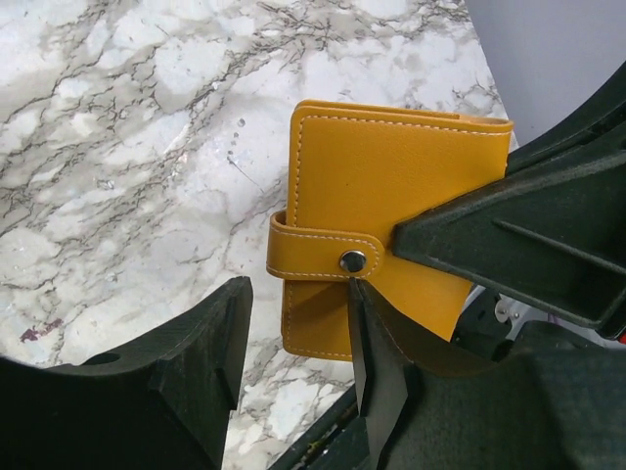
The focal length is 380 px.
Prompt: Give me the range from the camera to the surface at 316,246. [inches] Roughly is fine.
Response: about 5 inches

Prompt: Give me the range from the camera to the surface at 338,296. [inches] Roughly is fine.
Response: about 6 inches

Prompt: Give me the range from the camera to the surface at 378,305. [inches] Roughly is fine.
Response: about 4 inches

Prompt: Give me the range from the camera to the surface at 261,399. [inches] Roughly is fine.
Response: about 13 inches

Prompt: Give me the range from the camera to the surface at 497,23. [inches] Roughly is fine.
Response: about 20 inches

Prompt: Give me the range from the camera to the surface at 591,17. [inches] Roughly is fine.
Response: about 17 inches

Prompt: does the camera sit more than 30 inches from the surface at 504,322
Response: no

